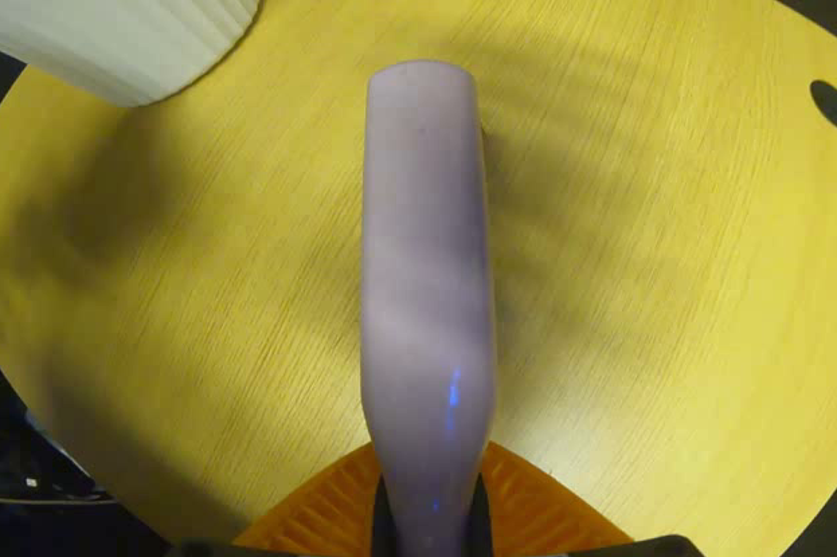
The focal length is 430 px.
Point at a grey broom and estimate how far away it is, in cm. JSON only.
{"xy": [427, 295], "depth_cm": 9.1}
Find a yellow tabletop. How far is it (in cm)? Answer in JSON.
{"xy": [658, 254], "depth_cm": 16.9}
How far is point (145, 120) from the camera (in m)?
0.206
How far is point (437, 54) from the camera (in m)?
0.184
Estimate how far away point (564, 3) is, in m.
0.177
